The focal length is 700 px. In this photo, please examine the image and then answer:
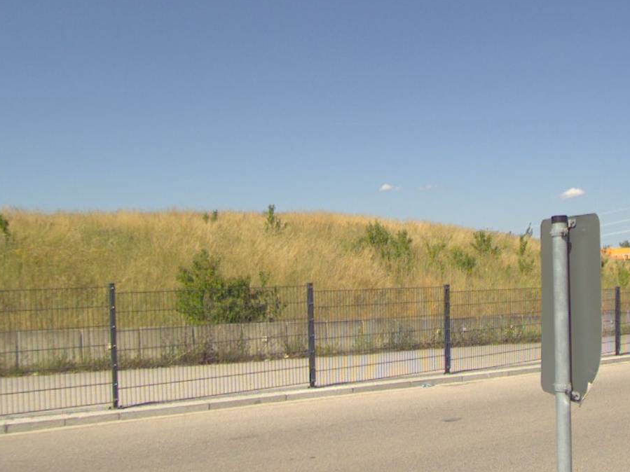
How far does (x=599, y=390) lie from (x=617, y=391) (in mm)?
248

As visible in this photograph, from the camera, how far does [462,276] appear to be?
24.4 meters

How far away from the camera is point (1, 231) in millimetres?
21119

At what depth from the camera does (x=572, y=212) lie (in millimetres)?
2793

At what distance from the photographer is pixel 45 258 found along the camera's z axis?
17.7 meters

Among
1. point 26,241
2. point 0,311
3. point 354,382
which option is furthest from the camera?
point 26,241

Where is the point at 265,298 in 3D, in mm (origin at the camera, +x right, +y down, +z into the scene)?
(-1194, 1475, 16967)

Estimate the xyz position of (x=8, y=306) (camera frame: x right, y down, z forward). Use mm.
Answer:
(-6436, 1455, 15026)

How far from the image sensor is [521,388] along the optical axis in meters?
9.29

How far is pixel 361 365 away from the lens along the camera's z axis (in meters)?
12.2

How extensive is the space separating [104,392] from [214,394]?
1.57 m

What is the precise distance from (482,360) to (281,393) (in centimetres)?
589

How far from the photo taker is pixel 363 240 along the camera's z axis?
1050 inches

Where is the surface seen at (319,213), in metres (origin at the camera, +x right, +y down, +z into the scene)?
(0.32, -1.12, 37.48)

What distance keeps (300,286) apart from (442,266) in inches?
348

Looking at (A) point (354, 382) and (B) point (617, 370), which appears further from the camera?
(B) point (617, 370)

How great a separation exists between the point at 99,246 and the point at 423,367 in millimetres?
13193

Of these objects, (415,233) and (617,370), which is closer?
(617,370)

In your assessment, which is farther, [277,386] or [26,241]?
[26,241]

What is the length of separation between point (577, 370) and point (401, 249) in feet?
47.7

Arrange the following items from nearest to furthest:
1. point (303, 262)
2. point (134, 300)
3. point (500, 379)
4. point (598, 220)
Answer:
point (598, 220), point (500, 379), point (134, 300), point (303, 262)

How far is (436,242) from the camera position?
101 ft

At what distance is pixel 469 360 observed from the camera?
1309cm
